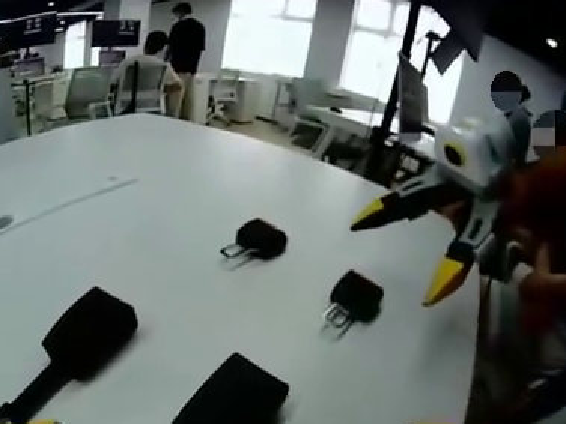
The surface at <253, 206> and the surface at <170, 130> are 496 millimetres apart.
As the crow flies, the surface at <369, 223> to the surface at <386, 74> is 4525 millimetres.
The vector from the surface at <479, 302> to the surface at <59, 391> has a length of 516 millimetres.
The surface at <369, 48> has a depth from the camera of 4168 millimetres.
The depth of the surface at <386, 74> is 4121 millimetres.
The estimated depth of the surface at <369, 223> from the camera is 326 millimetres.
In camera coordinates, the surface at <253, 206> has a depth of 485 millimetres.
